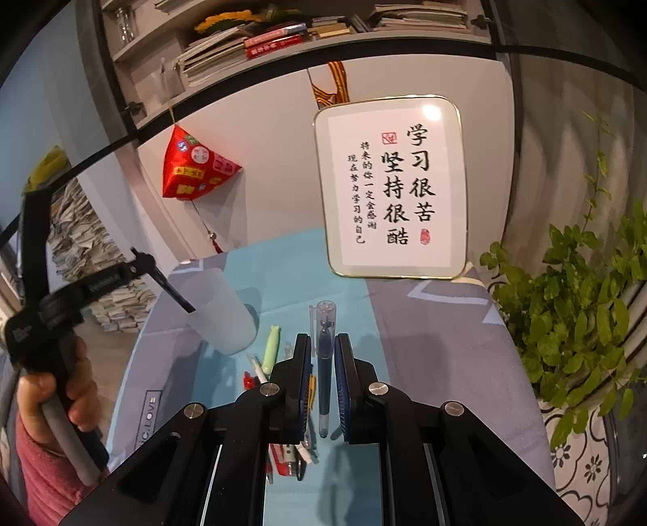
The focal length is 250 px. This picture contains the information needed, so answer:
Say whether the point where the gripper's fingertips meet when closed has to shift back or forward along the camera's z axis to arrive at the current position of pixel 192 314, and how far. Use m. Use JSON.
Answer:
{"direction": "forward", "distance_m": 0.119}

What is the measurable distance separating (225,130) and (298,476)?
665 millimetres

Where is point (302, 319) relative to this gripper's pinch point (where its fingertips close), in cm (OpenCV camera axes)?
(-2.7, 2.0, 19.5)

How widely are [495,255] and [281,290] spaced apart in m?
0.508

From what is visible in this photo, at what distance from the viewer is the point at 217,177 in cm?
52.4

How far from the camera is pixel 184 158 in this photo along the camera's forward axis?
0.446m

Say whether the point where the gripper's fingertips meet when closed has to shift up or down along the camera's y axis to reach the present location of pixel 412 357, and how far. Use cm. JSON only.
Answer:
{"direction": "down", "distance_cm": 5.1}

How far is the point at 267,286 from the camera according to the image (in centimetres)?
38.8

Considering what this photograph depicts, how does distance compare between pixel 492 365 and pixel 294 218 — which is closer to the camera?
pixel 492 365

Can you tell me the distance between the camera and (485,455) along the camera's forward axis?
46 millimetres

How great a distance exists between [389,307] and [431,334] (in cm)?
6.4

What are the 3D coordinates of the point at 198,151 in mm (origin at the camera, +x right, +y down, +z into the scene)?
(-280, -284, 464)

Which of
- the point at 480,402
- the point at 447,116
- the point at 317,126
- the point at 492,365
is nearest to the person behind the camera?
the point at 480,402

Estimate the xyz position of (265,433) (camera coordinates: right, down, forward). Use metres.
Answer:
(-0.017, 0.047, 0.063)

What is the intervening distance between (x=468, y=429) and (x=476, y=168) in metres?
0.724

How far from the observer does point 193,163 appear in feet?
1.501

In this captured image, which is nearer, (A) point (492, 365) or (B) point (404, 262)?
(A) point (492, 365)

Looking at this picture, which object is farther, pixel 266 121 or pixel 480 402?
pixel 266 121

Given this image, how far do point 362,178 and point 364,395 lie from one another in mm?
279

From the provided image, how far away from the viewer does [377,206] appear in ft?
1.000

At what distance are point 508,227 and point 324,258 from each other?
776mm

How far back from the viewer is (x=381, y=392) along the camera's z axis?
3.00 inches

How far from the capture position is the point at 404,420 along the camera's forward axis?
63 millimetres

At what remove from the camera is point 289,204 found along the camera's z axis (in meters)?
0.653

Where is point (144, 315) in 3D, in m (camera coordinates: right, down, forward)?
(-0.943, 0.210, 1.070)

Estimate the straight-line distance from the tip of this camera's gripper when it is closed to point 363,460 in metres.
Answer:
0.147

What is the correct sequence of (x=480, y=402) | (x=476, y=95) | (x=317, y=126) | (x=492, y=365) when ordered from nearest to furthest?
(x=480, y=402) → (x=492, y=365) → (x=317, y=126) → (x=476, y=95)
